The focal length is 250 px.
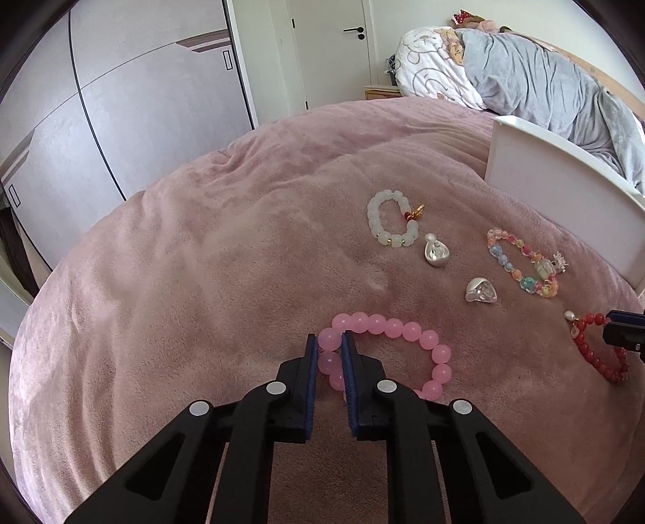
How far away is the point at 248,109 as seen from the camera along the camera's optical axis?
4.068ft

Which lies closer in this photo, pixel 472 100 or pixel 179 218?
pixel 179 218

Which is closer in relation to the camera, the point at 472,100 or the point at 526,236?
the point at 526,236

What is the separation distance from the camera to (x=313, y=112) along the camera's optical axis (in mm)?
375

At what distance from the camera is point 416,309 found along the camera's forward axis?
0.153 m

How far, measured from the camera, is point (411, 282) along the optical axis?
16.5 centimetres

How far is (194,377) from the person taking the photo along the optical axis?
126 millimetres

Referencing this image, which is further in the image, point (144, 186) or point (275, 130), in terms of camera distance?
point (144, 186)

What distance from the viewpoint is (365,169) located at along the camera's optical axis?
262 millimetres

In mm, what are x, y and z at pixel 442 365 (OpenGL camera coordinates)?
(68, -51, -127)

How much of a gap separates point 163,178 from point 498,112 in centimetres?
107.2

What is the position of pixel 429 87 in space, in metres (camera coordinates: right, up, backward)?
(0.377, 0.688, -0.636)

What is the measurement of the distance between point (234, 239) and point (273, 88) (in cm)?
234.2

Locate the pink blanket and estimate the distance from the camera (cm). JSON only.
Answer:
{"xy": [202, 262], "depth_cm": 18.7}

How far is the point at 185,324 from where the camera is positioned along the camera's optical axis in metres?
0.150

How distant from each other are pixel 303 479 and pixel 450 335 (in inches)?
4.70

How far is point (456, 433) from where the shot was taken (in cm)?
5.5

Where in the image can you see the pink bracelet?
[406,333]

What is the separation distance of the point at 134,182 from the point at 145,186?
7.5 centimetres
